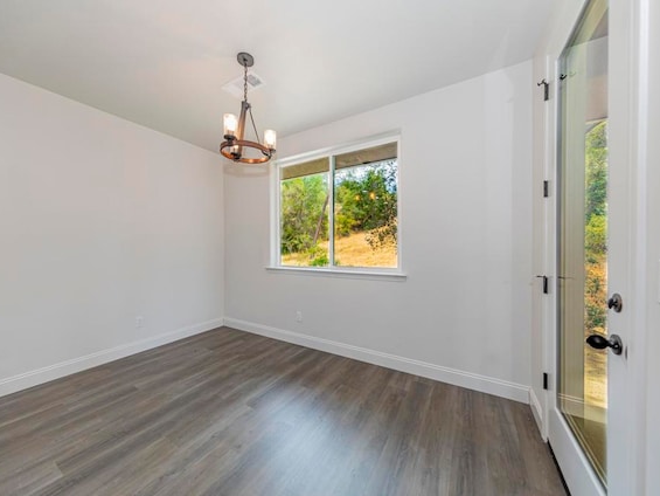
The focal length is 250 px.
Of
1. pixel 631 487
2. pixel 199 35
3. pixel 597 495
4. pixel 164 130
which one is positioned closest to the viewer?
pixel 631 487

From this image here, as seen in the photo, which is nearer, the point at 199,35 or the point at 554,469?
the point at 554,469

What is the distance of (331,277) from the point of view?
3013 millimetres

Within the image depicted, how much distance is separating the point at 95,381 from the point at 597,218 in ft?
12.6

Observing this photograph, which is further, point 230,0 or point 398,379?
point 398,379

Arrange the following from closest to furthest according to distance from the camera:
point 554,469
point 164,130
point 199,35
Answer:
point 554,469
point 199,35
point 164,130

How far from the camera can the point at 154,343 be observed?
10.2 ft

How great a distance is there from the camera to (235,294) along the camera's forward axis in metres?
3.86

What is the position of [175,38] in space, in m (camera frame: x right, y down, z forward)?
(-1.11, -1.50, 1.78)

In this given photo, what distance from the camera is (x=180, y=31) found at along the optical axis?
1727 mm

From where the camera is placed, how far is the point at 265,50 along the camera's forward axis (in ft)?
6.27

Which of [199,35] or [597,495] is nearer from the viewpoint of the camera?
[597,495]

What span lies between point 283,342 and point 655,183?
332cm

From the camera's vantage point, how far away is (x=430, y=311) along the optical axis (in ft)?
7.96

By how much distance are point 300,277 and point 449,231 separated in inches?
71.0

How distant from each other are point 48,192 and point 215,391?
8.09ft

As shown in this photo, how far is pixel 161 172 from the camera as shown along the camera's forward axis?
3217mm

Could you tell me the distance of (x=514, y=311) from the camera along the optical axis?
83.0 inches

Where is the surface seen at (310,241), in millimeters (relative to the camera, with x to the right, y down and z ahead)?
(-276, -84, 3383)

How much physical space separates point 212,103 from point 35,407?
3034mm

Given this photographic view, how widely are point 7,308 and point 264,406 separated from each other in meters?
2.42

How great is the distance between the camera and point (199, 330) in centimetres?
363

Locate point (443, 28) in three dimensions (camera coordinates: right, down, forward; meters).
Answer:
(0.76, -1.49, 1.75)
